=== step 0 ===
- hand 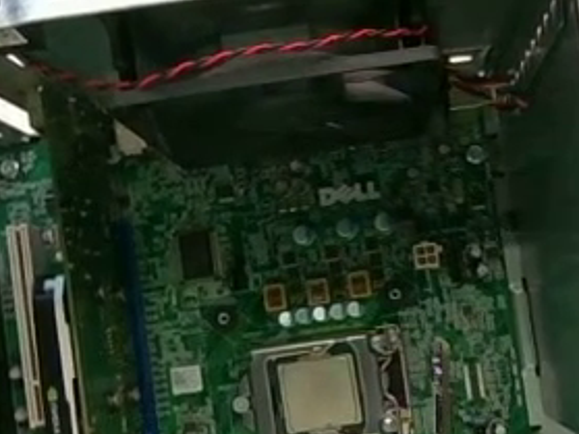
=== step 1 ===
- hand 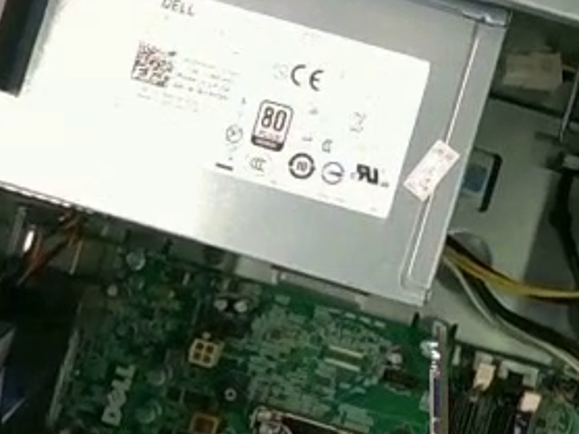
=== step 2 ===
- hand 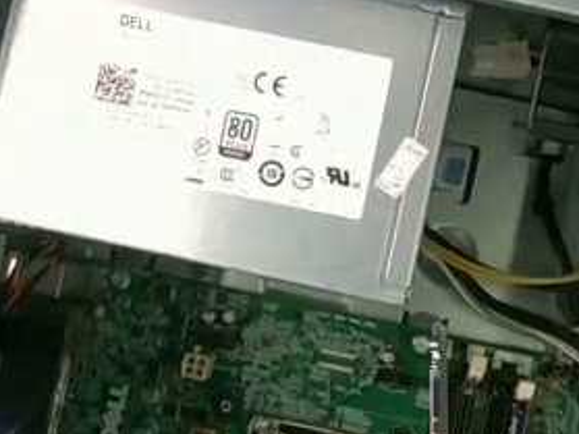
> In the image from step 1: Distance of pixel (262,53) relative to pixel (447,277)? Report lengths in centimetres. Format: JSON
{"estimate_cm": 16.9}
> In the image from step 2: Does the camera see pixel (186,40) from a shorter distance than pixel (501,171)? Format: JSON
{"estimate": true}
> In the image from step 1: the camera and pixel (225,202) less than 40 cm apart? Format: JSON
{"estimate": true}
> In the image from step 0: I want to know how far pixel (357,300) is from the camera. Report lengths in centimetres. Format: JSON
{"estimate_cm": 35.5}
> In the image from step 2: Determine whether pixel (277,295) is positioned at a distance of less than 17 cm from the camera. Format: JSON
{"estimate": false}
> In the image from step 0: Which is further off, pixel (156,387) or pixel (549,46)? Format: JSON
{"estimate": "pixel (156,387)"}
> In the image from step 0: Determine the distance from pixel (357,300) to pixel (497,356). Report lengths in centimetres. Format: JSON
{"estimate_cm": 6.5}
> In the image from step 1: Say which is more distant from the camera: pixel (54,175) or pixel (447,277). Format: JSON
{"estimate": "pixel (447,277)"}
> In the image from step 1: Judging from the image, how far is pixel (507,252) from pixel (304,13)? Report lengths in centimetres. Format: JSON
{"estimate_cm": 17.7}
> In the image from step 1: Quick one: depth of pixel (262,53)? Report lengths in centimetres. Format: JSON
{"estimate_cm": 22.0}
